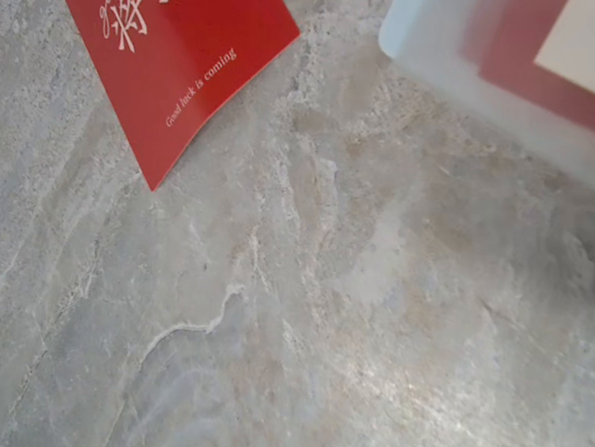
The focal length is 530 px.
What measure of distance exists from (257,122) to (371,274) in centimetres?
6.8

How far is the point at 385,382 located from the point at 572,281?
0.220 feet

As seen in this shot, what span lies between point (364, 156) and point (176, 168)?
87 mm

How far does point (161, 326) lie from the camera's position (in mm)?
234

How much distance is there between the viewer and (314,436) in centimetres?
19.1

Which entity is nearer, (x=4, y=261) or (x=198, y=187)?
(x=198, y=187)

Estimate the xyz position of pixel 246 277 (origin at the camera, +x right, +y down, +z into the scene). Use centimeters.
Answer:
(-1.9, 1.9, 20.5)

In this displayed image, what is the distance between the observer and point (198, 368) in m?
0.223

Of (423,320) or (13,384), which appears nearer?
(423,320)

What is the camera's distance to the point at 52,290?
0.280 metres

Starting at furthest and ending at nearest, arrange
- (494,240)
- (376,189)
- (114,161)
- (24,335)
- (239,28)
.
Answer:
(24,335) → (114,161) → (239,28) → (376,189) → (494,240)

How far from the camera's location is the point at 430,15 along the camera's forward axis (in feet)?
0.507

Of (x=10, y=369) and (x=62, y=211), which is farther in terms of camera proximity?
(x=10, y=369)

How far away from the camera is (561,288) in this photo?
0.139 metres

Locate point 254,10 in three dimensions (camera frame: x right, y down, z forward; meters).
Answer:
(-0.014, -0.071, 0.192)

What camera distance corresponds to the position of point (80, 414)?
273 mm

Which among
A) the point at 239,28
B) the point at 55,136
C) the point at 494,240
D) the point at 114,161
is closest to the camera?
the point at 494,240

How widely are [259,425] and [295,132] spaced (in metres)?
0.104

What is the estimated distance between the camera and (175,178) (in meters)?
0.224

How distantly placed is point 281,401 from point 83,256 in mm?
123

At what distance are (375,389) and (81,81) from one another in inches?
7.27

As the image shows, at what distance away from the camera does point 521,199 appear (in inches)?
5.67

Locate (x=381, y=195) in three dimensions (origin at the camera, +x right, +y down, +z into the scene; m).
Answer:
(0.028, -0.009, 0.169)
